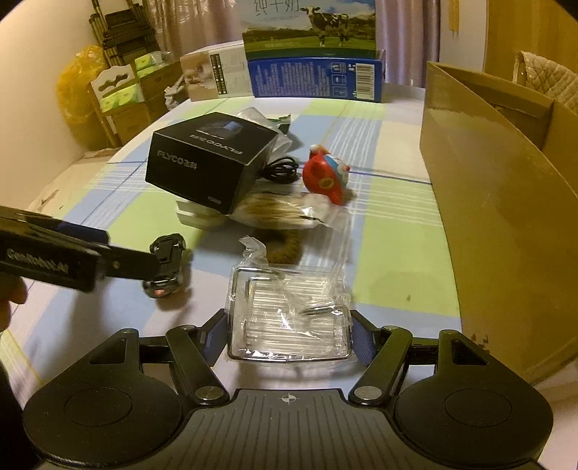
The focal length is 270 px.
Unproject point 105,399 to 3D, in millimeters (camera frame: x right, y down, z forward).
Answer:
(-43, 35, 46)

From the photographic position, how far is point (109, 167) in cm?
41.6

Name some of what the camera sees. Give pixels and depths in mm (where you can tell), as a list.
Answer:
- white flat case (197, 217): 252 mm
- smaller white carton (217, 74): 522 mm
- wrapped wire rack (289, 311)

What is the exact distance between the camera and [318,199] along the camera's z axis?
0.740 feet

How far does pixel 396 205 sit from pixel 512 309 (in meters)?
0.18

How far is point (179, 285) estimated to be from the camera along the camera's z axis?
0.20 metres

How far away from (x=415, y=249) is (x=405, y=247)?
1.0 centimetres

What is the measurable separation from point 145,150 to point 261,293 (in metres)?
0.44

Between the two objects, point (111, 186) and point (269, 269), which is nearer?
point (269, 269)

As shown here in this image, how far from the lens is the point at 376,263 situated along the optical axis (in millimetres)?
211

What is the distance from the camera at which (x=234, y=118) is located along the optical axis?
0.26m

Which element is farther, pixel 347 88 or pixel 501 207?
pixel 347 88

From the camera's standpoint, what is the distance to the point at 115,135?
1.17 metres

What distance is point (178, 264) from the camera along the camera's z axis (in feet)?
0.67

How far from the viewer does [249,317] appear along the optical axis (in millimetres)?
131

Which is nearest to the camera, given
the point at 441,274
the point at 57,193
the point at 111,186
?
the point at 441,274

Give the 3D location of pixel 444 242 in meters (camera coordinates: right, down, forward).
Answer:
(0.142, -0.007, 0.217)

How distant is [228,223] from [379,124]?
30.0cm
